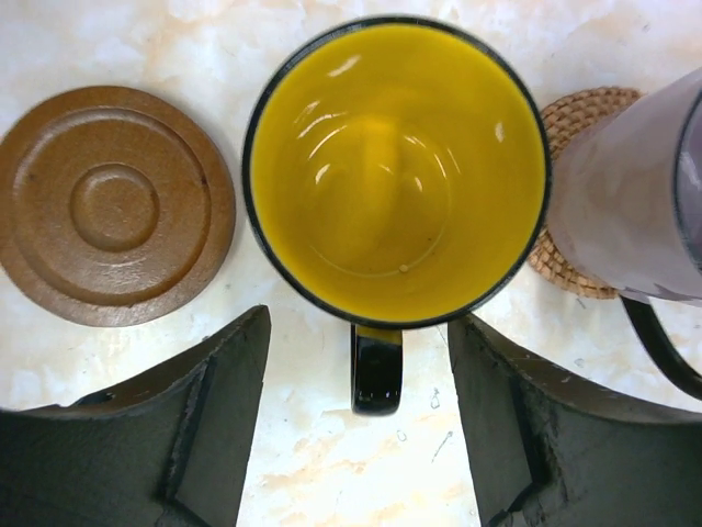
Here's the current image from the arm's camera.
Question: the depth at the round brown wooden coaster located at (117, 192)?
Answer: About 7.8 in.

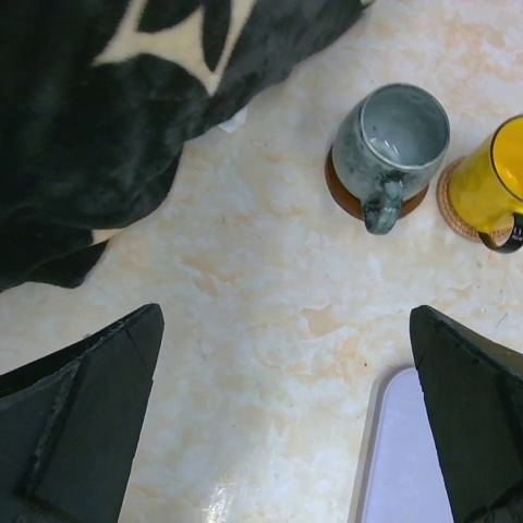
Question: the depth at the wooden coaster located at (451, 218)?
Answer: About 17.2 in.

